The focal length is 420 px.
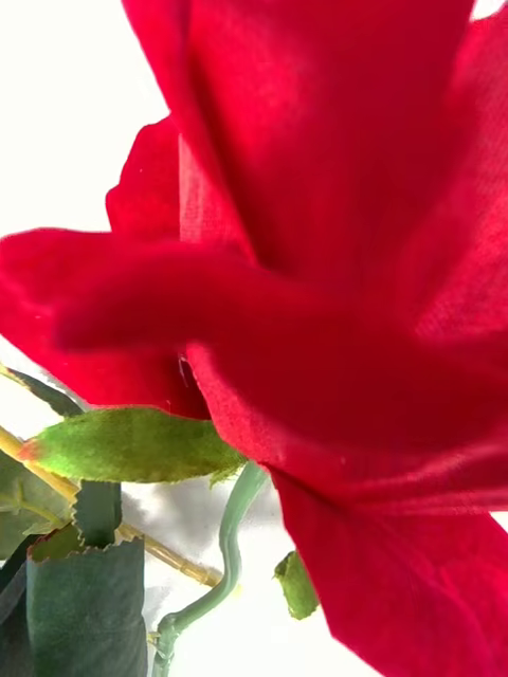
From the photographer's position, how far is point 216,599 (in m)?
0.12

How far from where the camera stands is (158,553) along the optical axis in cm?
11.3

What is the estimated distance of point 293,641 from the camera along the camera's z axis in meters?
0.13

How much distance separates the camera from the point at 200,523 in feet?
0.36

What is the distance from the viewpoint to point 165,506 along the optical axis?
10.8 centimetres

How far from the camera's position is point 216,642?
4.90 inches

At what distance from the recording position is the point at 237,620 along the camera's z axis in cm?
12.2

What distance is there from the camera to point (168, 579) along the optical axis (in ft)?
0.38

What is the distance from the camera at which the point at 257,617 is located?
122 millimetres

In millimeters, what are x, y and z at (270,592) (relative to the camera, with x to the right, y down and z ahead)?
(6, 73, 119)
